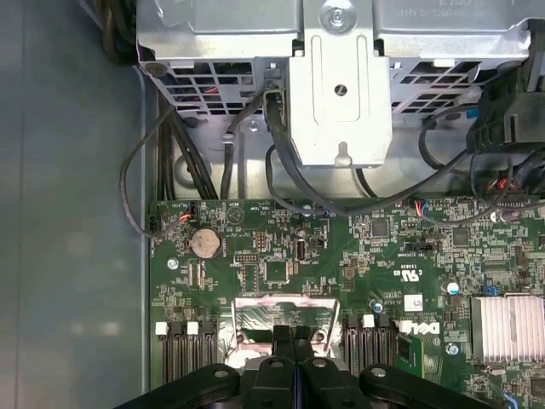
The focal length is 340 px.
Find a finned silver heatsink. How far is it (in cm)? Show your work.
Pixel: (507, 325)
Edges: (508, 297), (508, 360)
Span in pixels = 360 - 297 = 63 px
True span ~ 4.3 cm
Depth = focal length * true span / span in pixels = 340 * 4.3 / 63 = 23.2 cm
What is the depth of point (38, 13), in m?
0.128
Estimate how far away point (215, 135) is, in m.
0.259
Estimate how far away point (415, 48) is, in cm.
16.4
